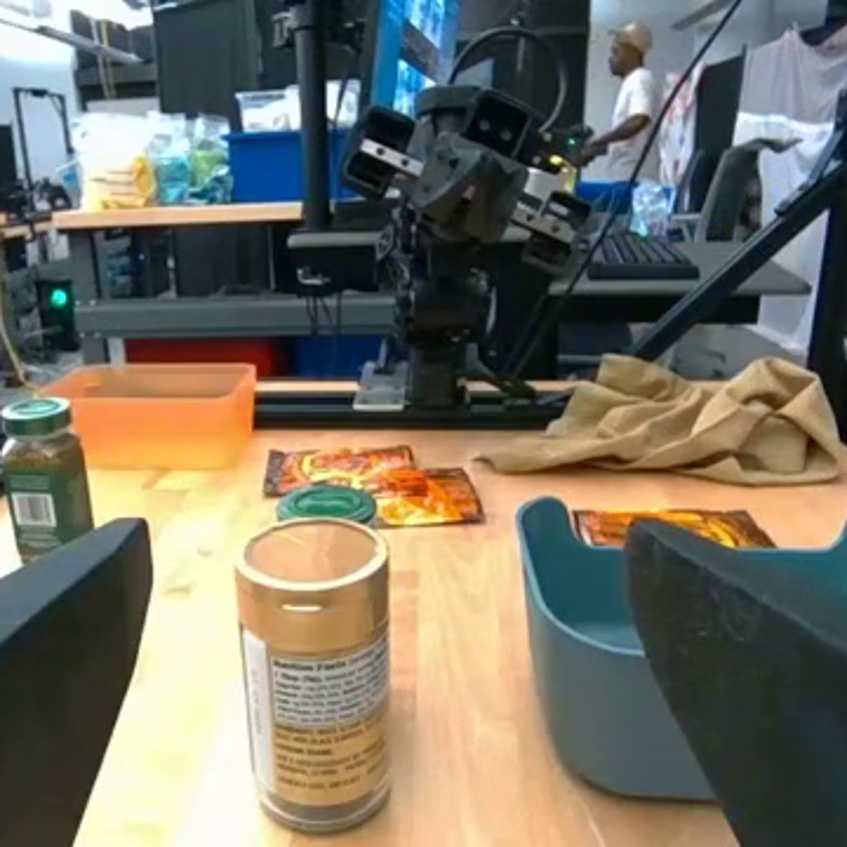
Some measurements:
Suppose the image were accidentally flipped left-to-right. On which side of centre would the green-lidded jar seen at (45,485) then be, left or right?
Answer:
right
Would you agree or disagree with calling it a mistake to say the dark green lid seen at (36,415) is left of the gripper from the camera's view?
Answer:
disagree
Pushing the green-lidded jar rightward: does that bring it nearer the image centre?
Answer:
yes
